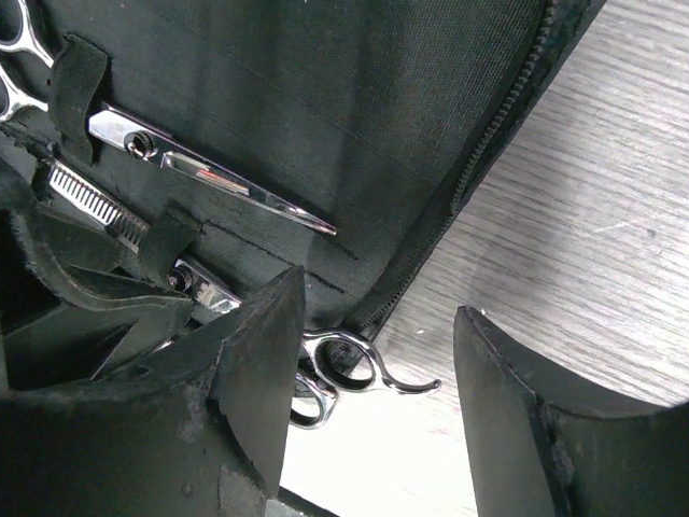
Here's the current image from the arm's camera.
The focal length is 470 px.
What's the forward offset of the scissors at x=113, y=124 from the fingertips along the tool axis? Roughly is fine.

Approximately 0.05 meters.

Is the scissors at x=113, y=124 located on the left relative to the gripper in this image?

Yes.

